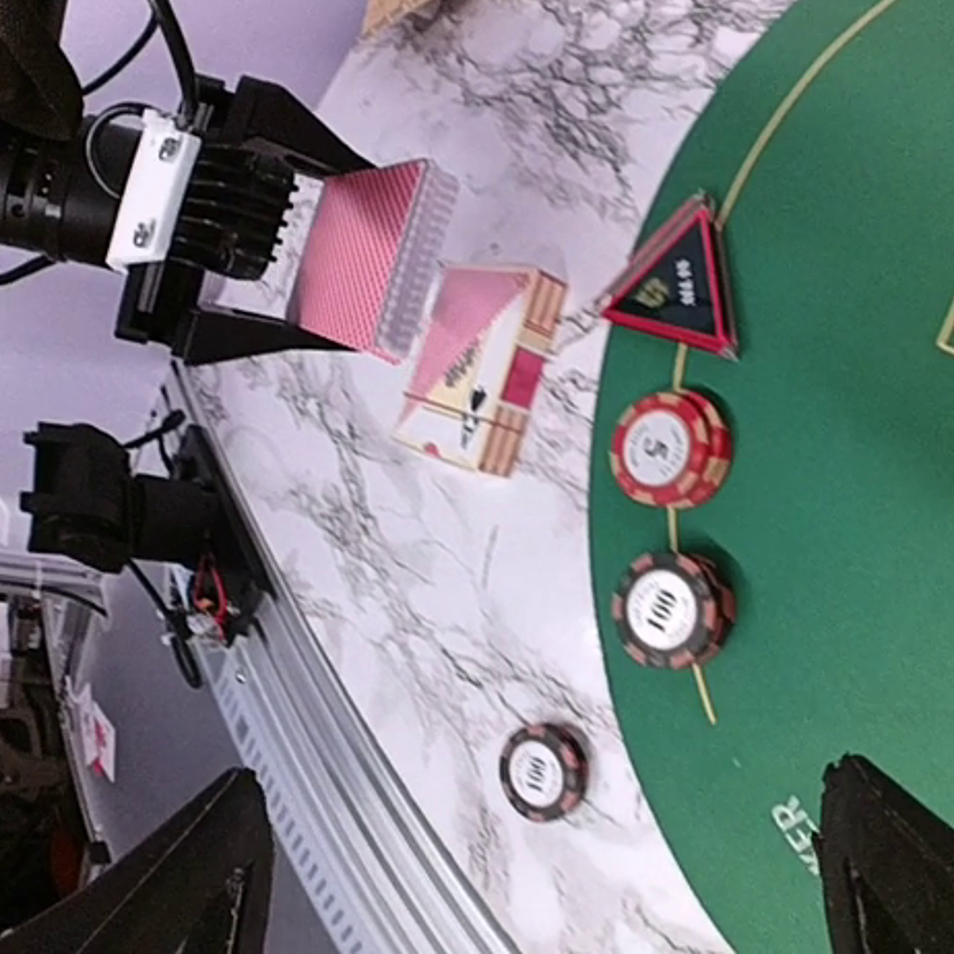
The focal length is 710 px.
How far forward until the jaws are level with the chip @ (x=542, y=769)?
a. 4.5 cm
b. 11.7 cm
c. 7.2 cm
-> b. 11.7 cm
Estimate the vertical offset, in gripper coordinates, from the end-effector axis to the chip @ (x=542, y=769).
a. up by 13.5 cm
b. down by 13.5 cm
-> b. down by 13.5 cm
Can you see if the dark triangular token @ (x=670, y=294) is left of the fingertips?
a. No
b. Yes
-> a. No
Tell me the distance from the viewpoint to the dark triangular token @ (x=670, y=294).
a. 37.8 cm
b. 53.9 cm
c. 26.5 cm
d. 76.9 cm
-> c. 26.5 cm
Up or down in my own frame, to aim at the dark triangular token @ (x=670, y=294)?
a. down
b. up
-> b. up
